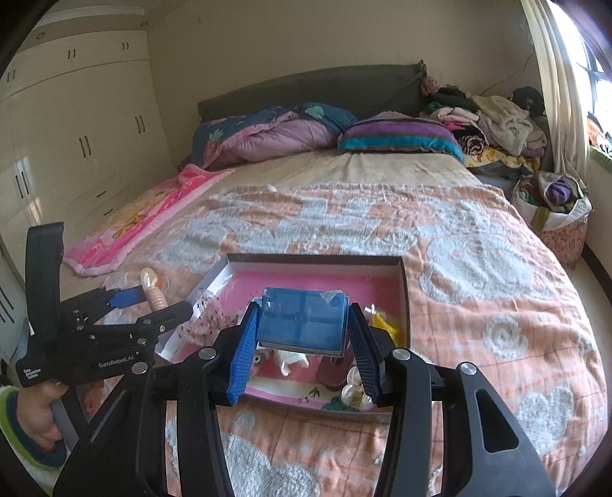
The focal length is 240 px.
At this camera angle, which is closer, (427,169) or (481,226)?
(481,226)

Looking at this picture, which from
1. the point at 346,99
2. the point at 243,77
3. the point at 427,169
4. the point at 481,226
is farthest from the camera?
the point at 243,77

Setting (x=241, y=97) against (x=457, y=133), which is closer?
(x=457, y=133)

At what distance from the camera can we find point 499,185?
1.042m

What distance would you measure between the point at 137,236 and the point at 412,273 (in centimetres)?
82.5

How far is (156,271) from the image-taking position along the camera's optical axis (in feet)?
1.474

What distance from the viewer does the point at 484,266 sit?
1.005 feet

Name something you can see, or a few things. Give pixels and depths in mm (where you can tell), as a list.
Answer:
- bag (555, 207)
- blue clear plastic case (304, 319)
- box (314, 260): 365 mm

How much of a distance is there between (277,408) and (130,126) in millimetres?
2924

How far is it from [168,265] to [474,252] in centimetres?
63.0

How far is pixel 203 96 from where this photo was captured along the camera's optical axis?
197.8 cm

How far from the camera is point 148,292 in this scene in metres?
0.202

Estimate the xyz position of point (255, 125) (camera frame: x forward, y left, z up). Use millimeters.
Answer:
(1178, 277, 707)

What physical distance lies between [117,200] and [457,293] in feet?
8.886

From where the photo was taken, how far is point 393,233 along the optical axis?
1.418 ft

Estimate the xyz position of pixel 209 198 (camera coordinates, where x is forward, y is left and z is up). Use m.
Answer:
(0.803, 0.349, 0.193)

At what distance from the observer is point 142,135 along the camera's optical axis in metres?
1.980

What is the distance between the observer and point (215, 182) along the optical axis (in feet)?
3.577
